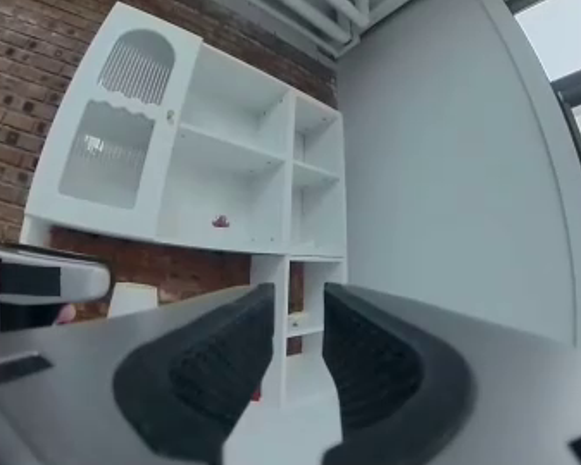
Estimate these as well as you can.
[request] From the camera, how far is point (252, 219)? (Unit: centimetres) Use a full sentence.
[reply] In camera coordinates, point (252, 219) has a depth of 101.5 cm.
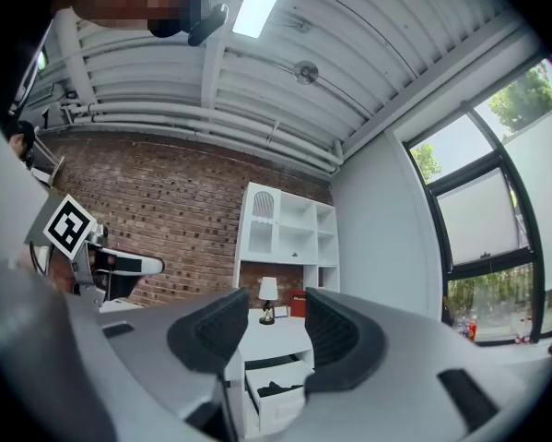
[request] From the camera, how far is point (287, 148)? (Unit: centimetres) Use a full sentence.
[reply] In camera coordinates, point (287, 148) has a depth of 156.1 cm.
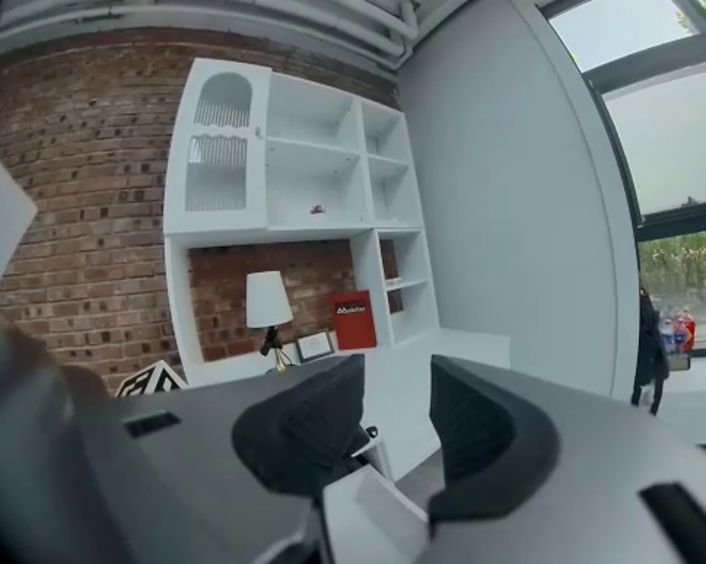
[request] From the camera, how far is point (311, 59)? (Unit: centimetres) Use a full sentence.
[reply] In camera coordinates, point (311, 59) has a depth of 102.8 cm.
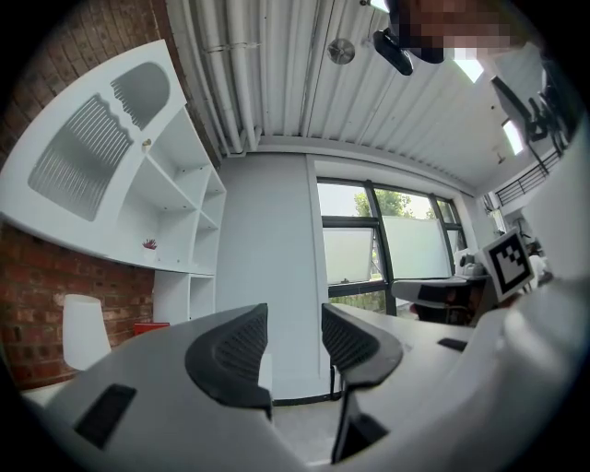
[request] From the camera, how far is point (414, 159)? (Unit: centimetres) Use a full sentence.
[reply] In camera coordinates, point (414, 159) has a depth of 181.4 cm.
